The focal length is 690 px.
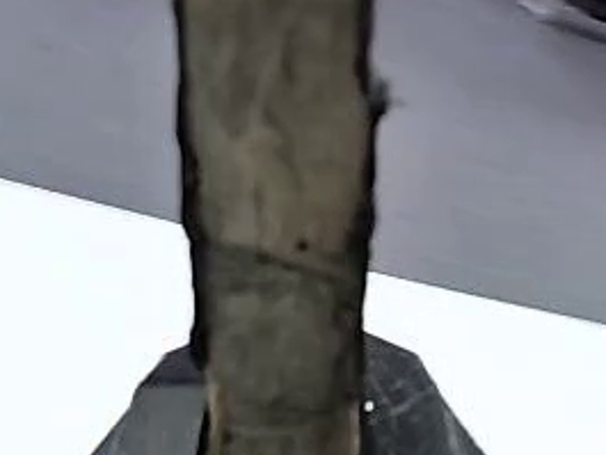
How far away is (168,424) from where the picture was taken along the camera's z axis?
68 millimetres

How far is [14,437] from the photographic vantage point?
284mm

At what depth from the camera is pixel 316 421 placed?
60mm

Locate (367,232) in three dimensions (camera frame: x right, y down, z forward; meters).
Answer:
(0.005, 0.000, 0.056)

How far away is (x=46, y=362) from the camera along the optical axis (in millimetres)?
325

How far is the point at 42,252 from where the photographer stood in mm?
395

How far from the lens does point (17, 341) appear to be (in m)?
0.332

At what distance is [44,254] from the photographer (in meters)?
0.393

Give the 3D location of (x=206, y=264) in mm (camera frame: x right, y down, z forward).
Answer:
(-8, 3, 56)

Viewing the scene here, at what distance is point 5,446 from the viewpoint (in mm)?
279
